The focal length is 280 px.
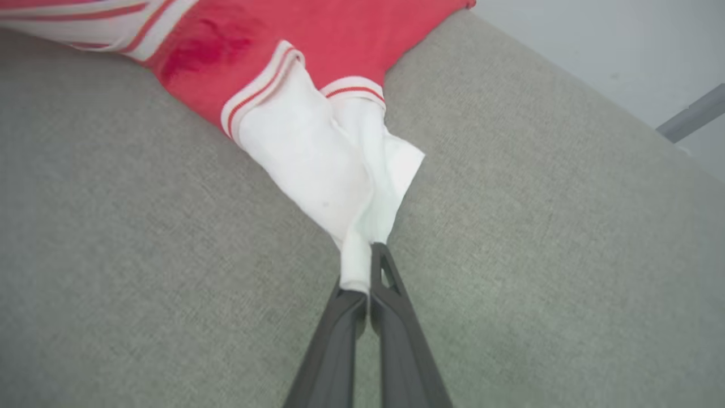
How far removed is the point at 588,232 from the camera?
0.191 meters

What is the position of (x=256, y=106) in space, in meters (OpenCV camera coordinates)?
(-0.053, -0.049, 0.142)

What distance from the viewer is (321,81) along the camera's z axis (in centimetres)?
17.6

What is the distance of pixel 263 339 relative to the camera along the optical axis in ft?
0.479

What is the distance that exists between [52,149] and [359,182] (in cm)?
19.5

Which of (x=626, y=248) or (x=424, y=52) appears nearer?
(x=626, y=248)

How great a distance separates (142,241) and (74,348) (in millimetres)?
62

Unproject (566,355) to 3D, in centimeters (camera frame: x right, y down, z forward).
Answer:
(11.8, 8.7, 15.8)

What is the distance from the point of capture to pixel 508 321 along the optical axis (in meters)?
0.160

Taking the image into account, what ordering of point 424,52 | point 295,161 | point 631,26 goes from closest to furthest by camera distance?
1. point 295,161
2. point 424,52
3. point 631,26

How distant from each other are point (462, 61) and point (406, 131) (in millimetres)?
105

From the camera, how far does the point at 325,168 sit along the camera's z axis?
13.6cm

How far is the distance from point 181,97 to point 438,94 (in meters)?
0.176

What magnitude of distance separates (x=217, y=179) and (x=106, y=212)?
0.064 meters

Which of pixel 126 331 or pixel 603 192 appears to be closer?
pixel 126 331

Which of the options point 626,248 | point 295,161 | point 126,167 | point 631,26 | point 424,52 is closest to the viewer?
point 295,161

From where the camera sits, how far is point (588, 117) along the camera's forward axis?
24.9 centimetres

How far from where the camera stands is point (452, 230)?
174mm

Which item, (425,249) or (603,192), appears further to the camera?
(603,192)

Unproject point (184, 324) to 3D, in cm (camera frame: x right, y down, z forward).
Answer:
(-9.3, 6.3, 14.5)

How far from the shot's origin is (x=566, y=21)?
1.255ft

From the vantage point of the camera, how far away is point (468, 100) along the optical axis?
221mm

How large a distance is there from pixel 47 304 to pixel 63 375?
0.038 m
